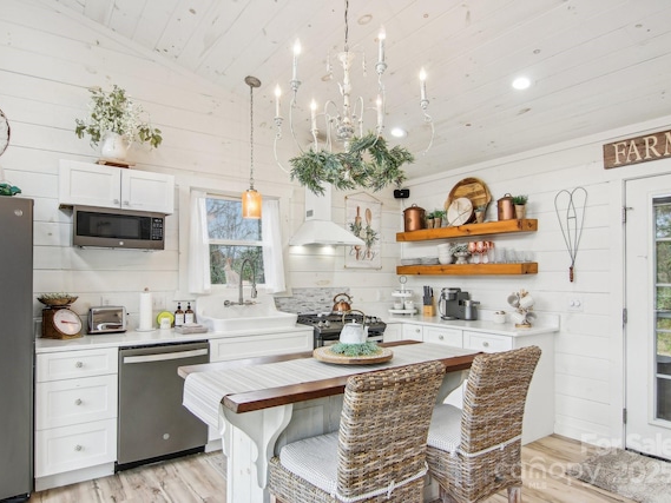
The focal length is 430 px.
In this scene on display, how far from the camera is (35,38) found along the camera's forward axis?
3.10m

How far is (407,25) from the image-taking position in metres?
2.71

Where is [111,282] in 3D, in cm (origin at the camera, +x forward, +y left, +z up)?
(333, 175, -24)

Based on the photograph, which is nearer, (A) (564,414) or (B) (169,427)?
(B) (169,427)

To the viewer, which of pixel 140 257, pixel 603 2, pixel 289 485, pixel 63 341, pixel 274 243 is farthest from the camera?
pixel 274 243

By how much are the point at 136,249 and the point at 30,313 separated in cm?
91

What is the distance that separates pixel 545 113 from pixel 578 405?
7.65ft

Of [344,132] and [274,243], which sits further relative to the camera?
[274,243]

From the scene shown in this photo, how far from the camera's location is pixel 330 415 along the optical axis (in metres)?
2.08

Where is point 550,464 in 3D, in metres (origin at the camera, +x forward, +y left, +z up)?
(3.06, -1.50, -1.49)

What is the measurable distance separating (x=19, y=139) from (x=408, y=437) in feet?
10.7

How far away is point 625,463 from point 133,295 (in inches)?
150

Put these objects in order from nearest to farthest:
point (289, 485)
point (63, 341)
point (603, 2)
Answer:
point (289, 485), point (603, 2), point (63, 341)

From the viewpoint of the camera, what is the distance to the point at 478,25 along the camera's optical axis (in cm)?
259

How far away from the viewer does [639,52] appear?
100 inches

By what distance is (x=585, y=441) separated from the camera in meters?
3.44

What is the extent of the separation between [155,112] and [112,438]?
2527 millimetres

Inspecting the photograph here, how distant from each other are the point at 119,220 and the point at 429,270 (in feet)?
9.81

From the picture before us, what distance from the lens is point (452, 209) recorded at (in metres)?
4.47

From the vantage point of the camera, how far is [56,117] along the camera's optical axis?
3.16 m

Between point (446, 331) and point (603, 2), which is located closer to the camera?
point (603, 2)

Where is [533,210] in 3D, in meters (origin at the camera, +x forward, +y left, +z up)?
(3.89, -1.76, 0.37)

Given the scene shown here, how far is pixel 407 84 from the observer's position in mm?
3311
